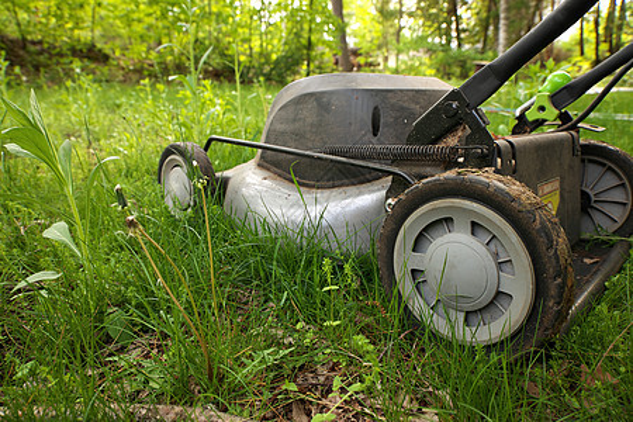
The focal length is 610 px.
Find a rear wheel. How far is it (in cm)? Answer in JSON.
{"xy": [477, 260], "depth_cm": 65.6}
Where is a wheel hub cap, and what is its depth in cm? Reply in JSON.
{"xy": [462, 272], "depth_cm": 66.6}
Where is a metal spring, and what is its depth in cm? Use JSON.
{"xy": [395, 152], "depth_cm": 77.4}
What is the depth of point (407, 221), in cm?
69.3
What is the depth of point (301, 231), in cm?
85.5
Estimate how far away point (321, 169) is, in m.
0.935
